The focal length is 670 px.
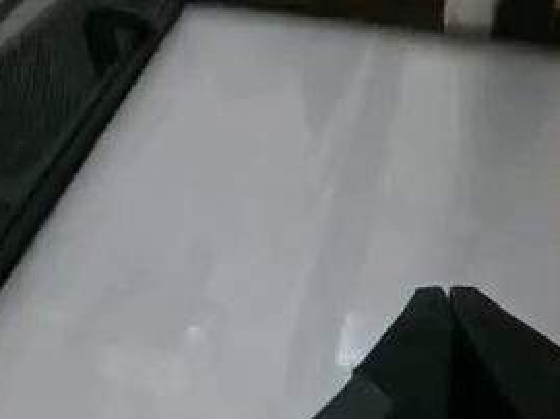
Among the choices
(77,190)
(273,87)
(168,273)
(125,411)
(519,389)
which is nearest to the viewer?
(519,389)

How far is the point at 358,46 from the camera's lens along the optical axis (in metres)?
0.71

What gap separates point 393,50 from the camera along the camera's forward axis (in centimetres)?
70.1

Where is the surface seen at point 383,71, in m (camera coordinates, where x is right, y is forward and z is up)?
(0.107, 0.676, 0.141)

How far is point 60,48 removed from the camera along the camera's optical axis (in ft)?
3.97

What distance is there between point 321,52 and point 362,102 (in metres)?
0.09

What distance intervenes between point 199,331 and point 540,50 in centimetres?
46.9

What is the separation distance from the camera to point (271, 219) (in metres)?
0.55

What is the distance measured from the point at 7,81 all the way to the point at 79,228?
69.7cm

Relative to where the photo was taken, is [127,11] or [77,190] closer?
[77,190]

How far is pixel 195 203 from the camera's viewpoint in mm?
565

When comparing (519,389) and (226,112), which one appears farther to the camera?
(226,112)

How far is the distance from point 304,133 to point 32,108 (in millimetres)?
633

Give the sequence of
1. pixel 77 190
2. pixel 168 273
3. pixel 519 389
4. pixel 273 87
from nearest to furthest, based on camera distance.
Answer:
pixel 519 389, pixel 168 273, pixel 77 190, pixel 273 87

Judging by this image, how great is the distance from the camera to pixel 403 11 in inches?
28.58

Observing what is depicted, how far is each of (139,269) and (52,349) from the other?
0.266 ft

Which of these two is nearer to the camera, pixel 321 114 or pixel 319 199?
pixel 319 199

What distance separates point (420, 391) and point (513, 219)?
490 millimetres

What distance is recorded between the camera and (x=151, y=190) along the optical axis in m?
0.58

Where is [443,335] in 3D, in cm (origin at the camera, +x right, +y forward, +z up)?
(2.1, 8.4, -1.6)

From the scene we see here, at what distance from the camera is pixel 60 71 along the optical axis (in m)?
1.16

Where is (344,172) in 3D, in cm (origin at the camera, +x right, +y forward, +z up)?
(5.7, 57.8, 3.2)

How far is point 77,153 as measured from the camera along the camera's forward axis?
606 millimetres
